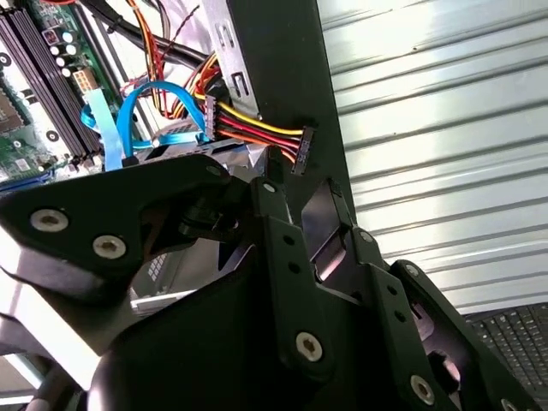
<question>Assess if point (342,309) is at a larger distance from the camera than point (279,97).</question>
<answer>nope</answer>
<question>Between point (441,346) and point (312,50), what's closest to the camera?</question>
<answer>point (441,346)</answer>
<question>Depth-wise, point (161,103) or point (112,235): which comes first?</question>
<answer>point (112,235)</answer>
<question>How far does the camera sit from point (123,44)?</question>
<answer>30.4 cm</answer>
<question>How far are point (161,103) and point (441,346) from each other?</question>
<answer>25.2 cm</answer>
